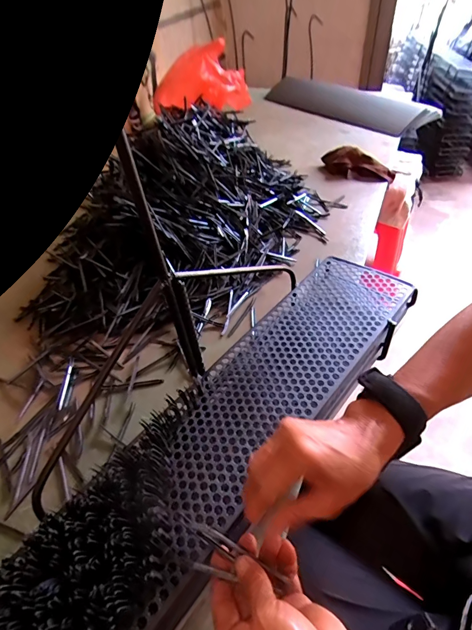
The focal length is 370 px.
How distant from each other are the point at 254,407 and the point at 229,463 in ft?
0.226

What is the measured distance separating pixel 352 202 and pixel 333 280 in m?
0.364

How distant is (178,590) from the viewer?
0.304 meters

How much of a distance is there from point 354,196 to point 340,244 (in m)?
0.178

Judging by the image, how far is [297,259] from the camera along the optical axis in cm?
71.4

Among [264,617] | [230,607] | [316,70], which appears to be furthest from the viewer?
[316,70]

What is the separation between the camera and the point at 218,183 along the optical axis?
0.750m

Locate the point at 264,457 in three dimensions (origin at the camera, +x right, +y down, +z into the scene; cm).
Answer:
(2.2, 11.3, 29.1)

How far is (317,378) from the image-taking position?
43.5cm

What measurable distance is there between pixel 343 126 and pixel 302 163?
0.231 m

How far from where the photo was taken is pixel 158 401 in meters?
0.536

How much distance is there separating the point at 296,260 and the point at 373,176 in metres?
0.369

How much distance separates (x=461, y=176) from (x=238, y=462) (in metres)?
1.944

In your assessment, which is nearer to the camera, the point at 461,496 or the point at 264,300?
the point at 461,496

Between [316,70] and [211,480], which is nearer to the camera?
[211,480]

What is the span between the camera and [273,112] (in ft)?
4.072

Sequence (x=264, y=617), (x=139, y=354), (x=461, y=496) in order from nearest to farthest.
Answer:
(x=264, y=617), (x=461, y=496), (x=139, y=354)

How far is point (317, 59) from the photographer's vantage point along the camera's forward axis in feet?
5.132

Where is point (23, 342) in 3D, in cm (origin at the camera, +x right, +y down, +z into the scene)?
(-37.0, 4.8, 63.7)

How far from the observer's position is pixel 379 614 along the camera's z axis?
0.387 m

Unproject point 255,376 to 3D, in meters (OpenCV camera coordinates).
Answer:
(0.024, 0.075, 0.449)

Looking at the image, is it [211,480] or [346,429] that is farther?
[211,480]

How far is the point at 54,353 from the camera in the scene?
608mm
